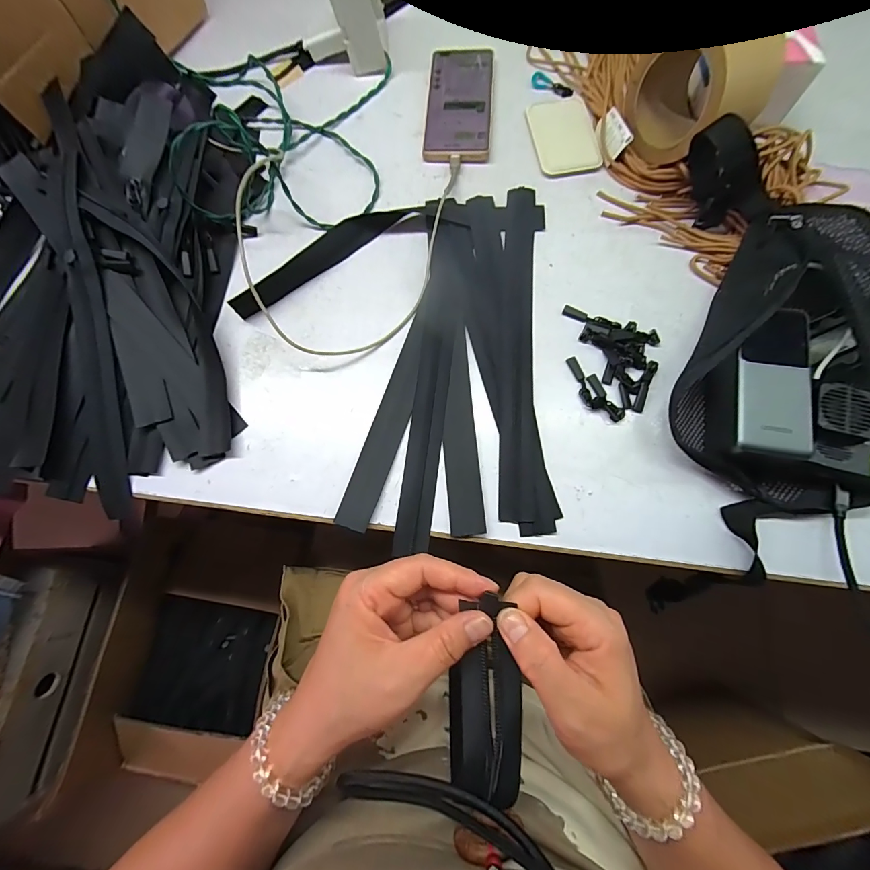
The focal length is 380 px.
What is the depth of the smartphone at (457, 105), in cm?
44.2
